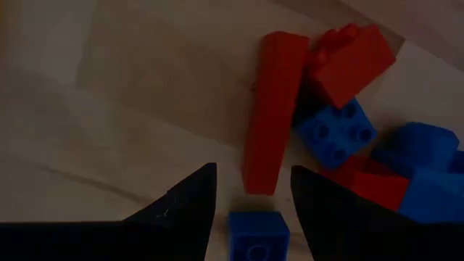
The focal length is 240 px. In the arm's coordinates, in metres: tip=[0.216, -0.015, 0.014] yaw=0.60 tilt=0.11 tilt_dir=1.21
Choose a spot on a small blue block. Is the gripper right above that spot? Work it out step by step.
Small blue block: pixel (259, 232)
Where the gripper would land: (254, 165)
Offset right in the image ~ 0.004 m
Offset up in the image ~ -0.040 m
Image right, in the arm's axes = (cos(yaw), sin(yaw)) = (cos(0.60), sin(0.60)) = (0.825, 0.565)
Image up, in the arm's axes = (-sin(yaw), cos(yaw)) = (-0.565, 0.825)
Move = offset right * image right + offset up * image up = 0.004 * (0.825, 0.565) + (-0.040) * (-0.565, 0.825) = (0.026, -0.031) m
New position = tip + move = (0.216, -0.015) + (0.026, -0.031) = (0.242, -0.046) m
Distance to move = sqrt(0.026**2 + (-0.031)**2) = 0.040 m
Lined up (within 0.02 m)? 0.040 >= 0.02, so no
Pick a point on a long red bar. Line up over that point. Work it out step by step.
Long red bar: pixel (270, 112)
Where the gripper would land: (254, 165)
Offset right in the image ~ 0.006 m
Offset up in the image ~ 0.026 m
Image right, in the arm's axes = (cos(yaw), sin(yaw)) = (cos(0.60), sin(0.60)) = (0.825, 0.565)
Image up, in the arm's axes = (-sin(yaw), cos(yaw)) = (-0.565, 0.825)
Move = offset right * image right + offset up * image up = 0.006 * (0.825, 0.565) + 0.026 * (-0.565, 0.825) = (-0.010, 0.025) m
New position = tip + move = (0.216, -0.015) + (-0.010, 0.025) = (0.206, 0.010) m
Distance to move = sqrt((-0.010)**2 + 0.025**2) = 0.027 m
Already lined up (within 0.02 m)? 0.027 >= 0.02, so no
